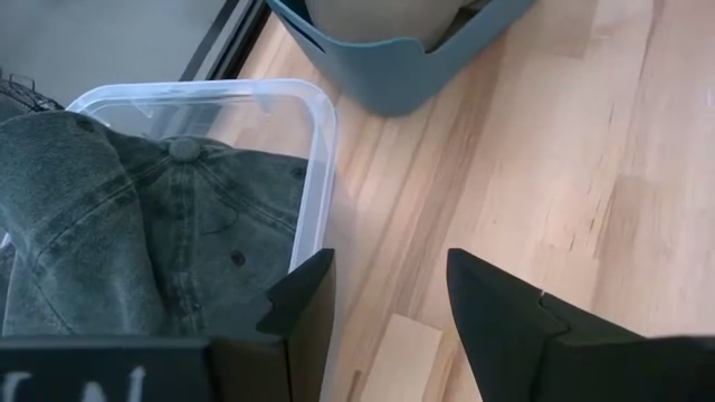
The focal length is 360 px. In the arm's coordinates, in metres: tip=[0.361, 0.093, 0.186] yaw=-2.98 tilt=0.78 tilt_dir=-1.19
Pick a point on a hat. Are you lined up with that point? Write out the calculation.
Hat: pixel (135, 246)
Going straight down, the gripper lands at: (428, 325)
Error right in the picture ≈ -0.123 m
Error up in the picture ≈ 0.023 m
Picture right, in the arm's axes = (cos(yaw), sin(yaw)) = (cos(-2.98), sin(-2.98)) = (-0.987, -0.161)
Picture up, in the arm's axes = (-sin(yaw), cos(yaw)) = (0.161, -0.987)
Move = error right * picture right + error up * picture up = -0.123 * (-0.987, -0.161) + 0.023 * (0.161, -0.987) = (0.125, -0.003) m
Target = tip + move = (0.361, 0.093) + (0.125, -0.003) = (0.486, 0.090) m
Length of the move = sqrt(0.125^2 + (-0.003)^2) = 0.125 m
Lined up (within 0.02 m)? 0.125 >= 0.02, so no
